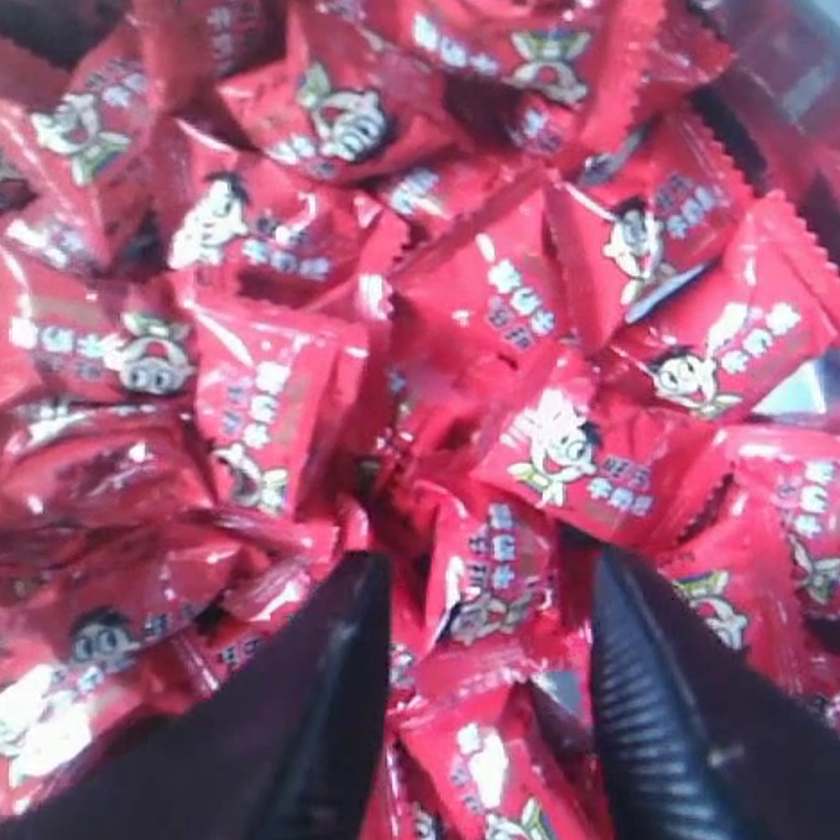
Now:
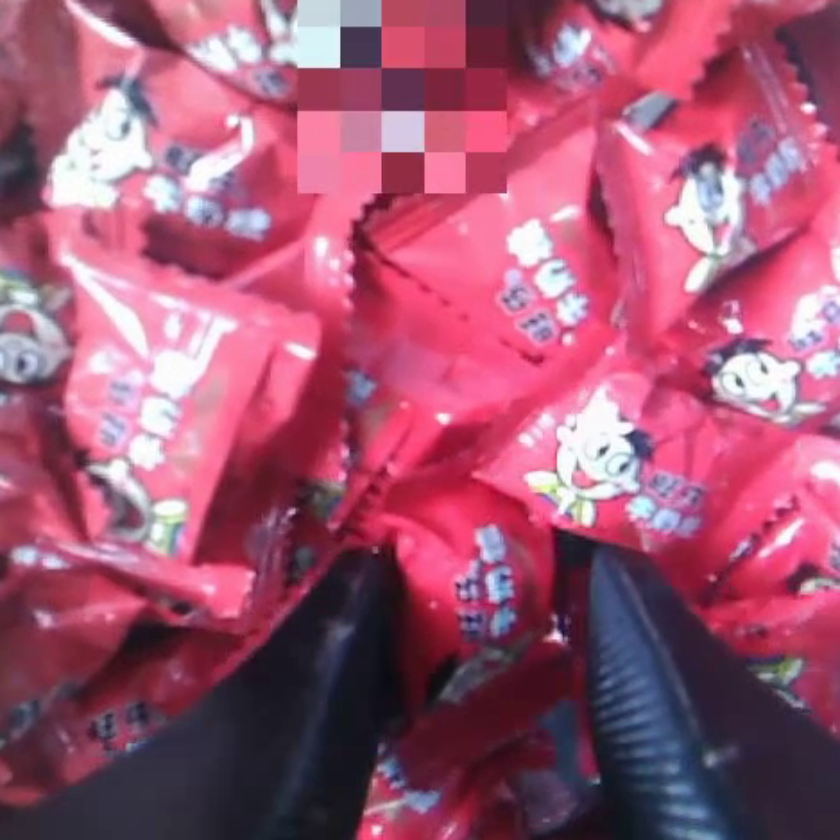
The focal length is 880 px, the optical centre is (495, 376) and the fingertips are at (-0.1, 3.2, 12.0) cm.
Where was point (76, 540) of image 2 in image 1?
[212, 504]
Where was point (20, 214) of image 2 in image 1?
[153, 273]
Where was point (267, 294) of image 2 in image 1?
[331, 313]
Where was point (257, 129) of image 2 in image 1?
[318, 202]
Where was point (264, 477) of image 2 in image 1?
[339, 449]
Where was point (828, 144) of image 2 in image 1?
[744, 185]
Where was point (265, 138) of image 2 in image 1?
[324, 207]
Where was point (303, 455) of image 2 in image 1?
[365, 432]
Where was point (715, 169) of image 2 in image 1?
[639, 214]
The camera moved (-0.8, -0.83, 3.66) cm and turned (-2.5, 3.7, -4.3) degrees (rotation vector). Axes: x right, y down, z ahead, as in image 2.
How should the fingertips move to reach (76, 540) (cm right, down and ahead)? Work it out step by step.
Same point in image 1: (212, 504)
Lens distortion: small
With the camera's turn undone = (212, 504) rotated by (2.5, -3.7, 4.3) degrees = (142, 444)
Disparity in y = 444 - 540 = -96 px
Pixels from centre = 444 - 376 = 68 px
Depth = (focal length × move down - pixels from centre × move ahead) / disparity = (880 × (-0.83) - 68 × 3.66) / (-96) = (-730.4 - 248.88) / (-96) = -979.28 / (-96) = 10.2 cm
Right of the camera = (x - centre x) × depth / focal length = (76 - 495) × 10.2 / 880 = -4.9 cm
Down from the camera = (y - centre y) × depth / focal length = (540 - 376) × 10.2 / 880 = 1.9 cm
Offset = (right, down, depth) - fingertips = (-4.9, 1.9, 10.2) - (-0.1, 3.2, 12.0) = (-4.8, -1.3, -1.8) cm
Between the fingers? maybe
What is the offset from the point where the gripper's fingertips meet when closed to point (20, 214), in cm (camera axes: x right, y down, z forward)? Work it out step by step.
Same point in image 1: (153, 273)
Lens distortion: small
With the camera's turn undone = (153, 273) rotated by (2.5, -3.7, 4.3) degrees = (94, 202)
Disparity in x = 94 - 20 = 74 px
Pixels from centre = 94 - 495 = -401 px
Depth = (focal length × move right - pixels from centre × move ahead) / disparity = (880 × (-0.8) - (-401) × 3.66) / 74 = (-704 - (-1467.66)) / 74 = 763.66 / 74 = 10.3 cm
Right of the camera = (x - centre x) × depth / focal length = (20 - 495) × 10.3 / 880 = -5.6 cm
Down from the camera = (y - centre y) × depth / focal length = (214 - 376) × 10.3 / 880 = -1.9 cm
Offset = (right, down, depth) - fingertips = (-5.6, -1.9, 10.3) - (-0.1, 3.2, 12.0) = (-5.5, -5.1, -1.7) cm
Between the fingers? no
